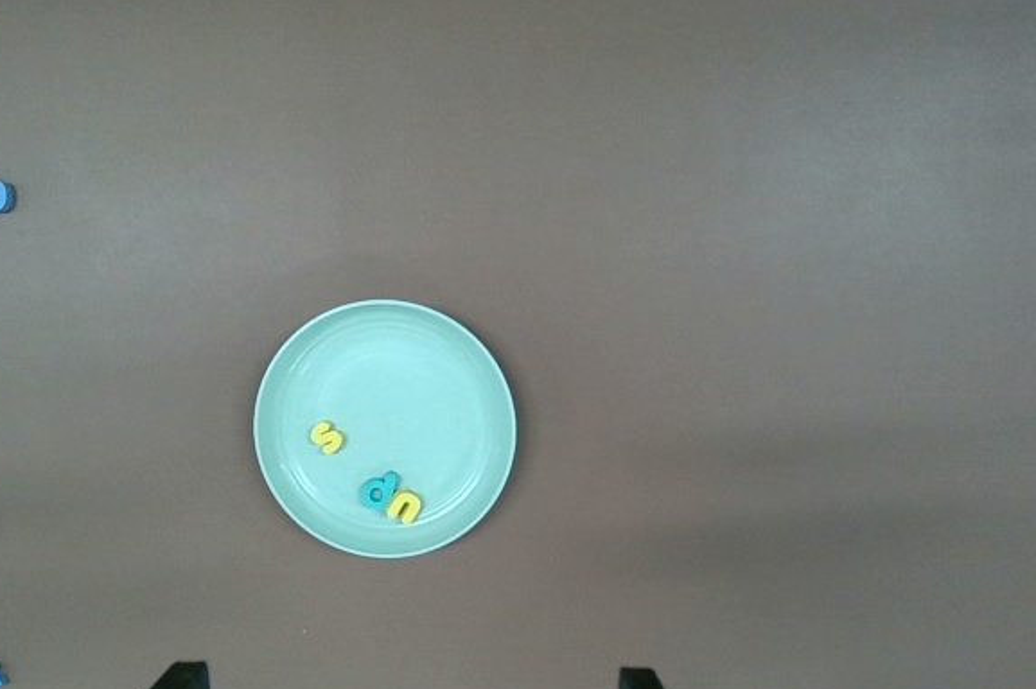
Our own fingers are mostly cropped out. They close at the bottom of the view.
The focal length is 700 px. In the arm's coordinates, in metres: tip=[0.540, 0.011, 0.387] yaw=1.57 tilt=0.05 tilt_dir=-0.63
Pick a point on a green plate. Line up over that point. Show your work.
Green plate: at (415, 395)
Going straight down, the gripper lands at: (460, 430)
Error right in the picture ≈ -0.035 m
Error up in the picture ≈ 0.028 m
Picture right, in the arm's axes = (cos(yaw), sin(yaw)) = (cos(1.57), sin(1.57)) = (0.001, 1.000)
Picture up, in the arm's axes = (-sin(yaw), cos(yaw)) = (-1.000, 0.001)
Move = error right × picture right + error up × picture up = -0.035 × (0.001, 1.000) + 0.028 × (-1.000, 0.001) = (-0.028, -0.035) m
New position = tip + move = (0.540, 0.011) + (-0.028, -0.035) = (0.512, -0.024) m
Distance to move = √((-0.028)² + (-0.035)²) = 0.045 m
Lined up before the move (within 0.02 m)? 0.045 ≥ 0.02, so no
